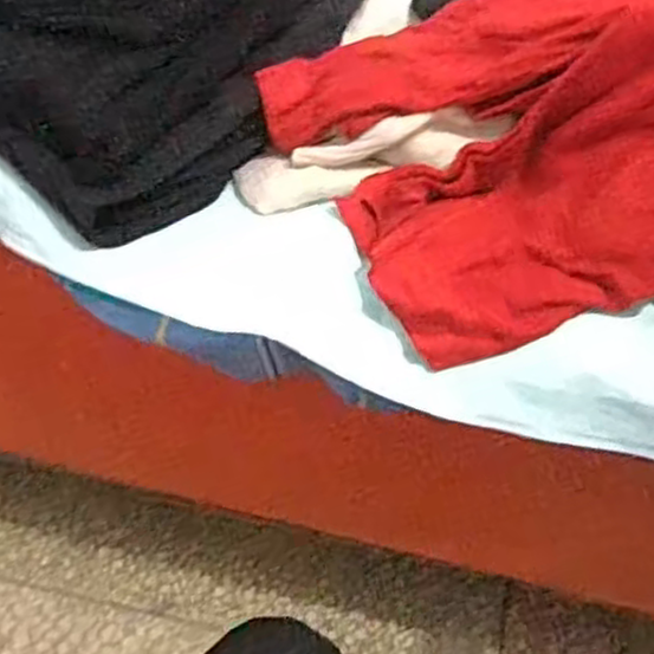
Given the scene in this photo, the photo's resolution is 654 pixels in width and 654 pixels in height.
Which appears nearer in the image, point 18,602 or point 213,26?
point 213,26

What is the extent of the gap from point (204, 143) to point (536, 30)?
0.872 ft

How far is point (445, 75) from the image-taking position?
0.615 meters

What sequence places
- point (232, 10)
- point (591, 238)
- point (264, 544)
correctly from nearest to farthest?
point (591, 238) → point (232, 10) → point (264, 544)

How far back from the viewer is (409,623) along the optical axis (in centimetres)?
101.4

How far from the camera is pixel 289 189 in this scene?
657 millimetres

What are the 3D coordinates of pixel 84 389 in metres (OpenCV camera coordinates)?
(-0.285, 0.072, 1.070)

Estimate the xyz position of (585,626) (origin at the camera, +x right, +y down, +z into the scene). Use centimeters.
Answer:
(28.6, 32.9, 96.6)

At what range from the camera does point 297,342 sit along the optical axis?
61.2 centimetres

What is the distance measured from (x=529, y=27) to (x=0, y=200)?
0.397m

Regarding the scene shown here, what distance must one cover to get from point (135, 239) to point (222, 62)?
0.550 feet

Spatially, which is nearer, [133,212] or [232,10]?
[133,212]

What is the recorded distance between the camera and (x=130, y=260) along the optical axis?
2.093 feet

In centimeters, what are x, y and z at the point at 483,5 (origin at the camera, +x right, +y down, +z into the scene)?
(11.5, -23.8, 62.3)

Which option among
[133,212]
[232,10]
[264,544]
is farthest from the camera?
[264,544]

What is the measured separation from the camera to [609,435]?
0.590 metres

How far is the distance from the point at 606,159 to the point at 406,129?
14.7cm

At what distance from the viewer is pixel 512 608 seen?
0.995 meters

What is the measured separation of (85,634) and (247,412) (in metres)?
0.300

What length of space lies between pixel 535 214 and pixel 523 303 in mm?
61

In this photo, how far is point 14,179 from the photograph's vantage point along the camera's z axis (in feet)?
2.081

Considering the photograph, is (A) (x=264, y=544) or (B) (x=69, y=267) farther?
(A) (x=264, y=544)

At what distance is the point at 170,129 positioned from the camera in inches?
26.35
